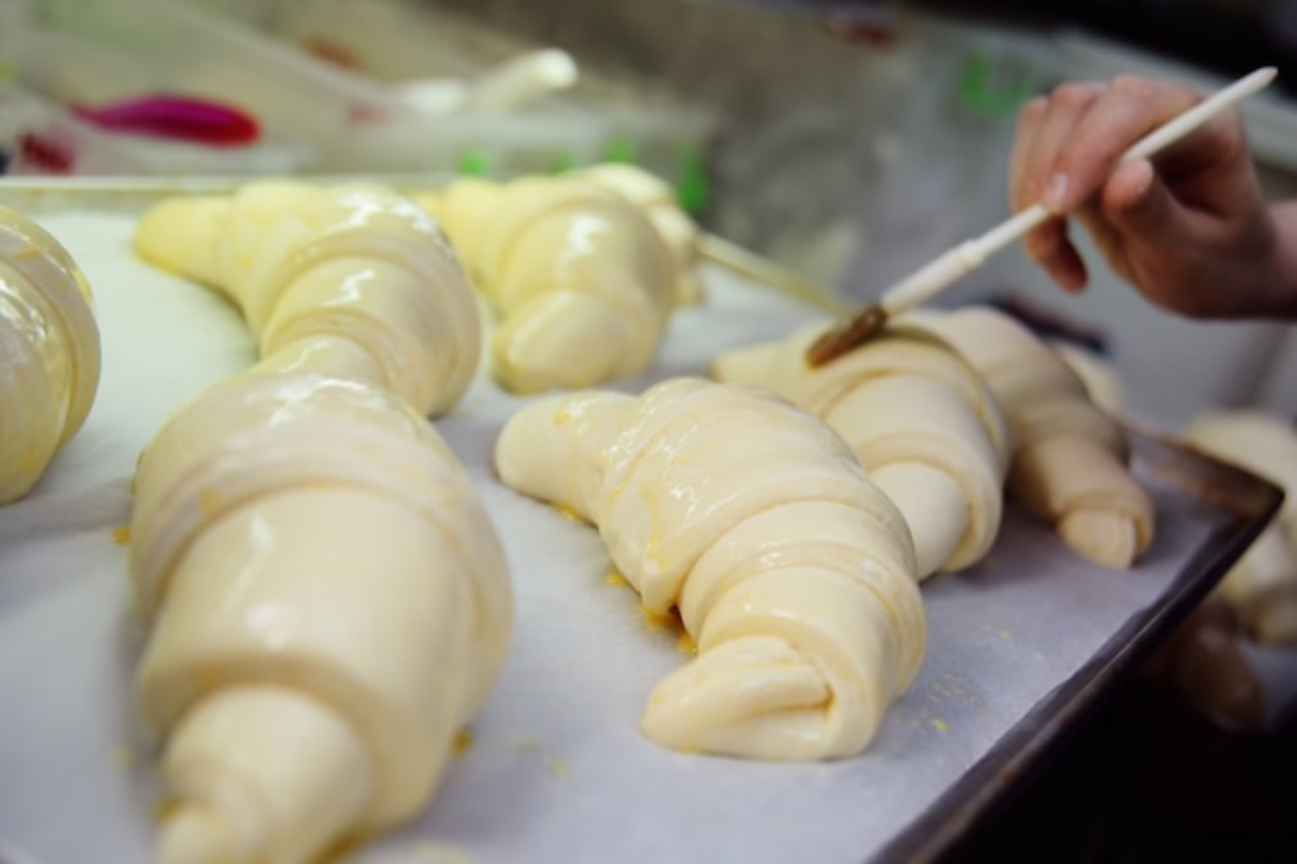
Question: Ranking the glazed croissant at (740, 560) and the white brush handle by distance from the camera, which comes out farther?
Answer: The white brush handle

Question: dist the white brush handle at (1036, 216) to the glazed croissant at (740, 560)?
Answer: 19.8 cm

